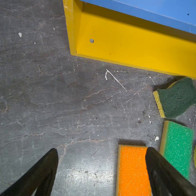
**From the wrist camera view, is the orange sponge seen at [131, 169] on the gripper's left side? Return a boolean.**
false

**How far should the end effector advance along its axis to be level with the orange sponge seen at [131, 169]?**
2.7 inches

